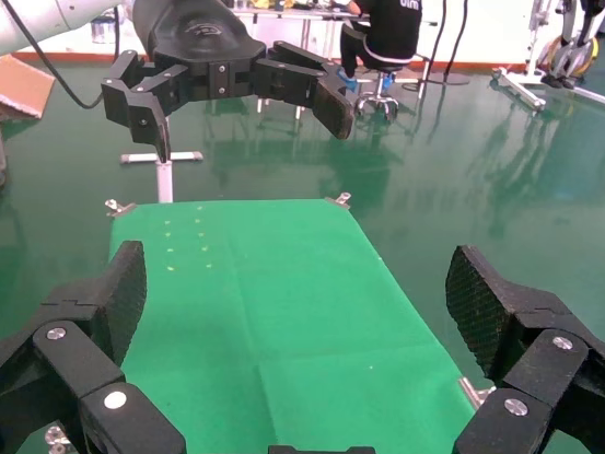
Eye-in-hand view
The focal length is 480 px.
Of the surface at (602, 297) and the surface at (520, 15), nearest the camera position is the surface at (602, 297).
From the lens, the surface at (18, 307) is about 1.52 m away.
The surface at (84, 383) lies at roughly 0.08 m from the camera.
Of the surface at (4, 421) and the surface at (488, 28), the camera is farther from the surface at (488, 28).
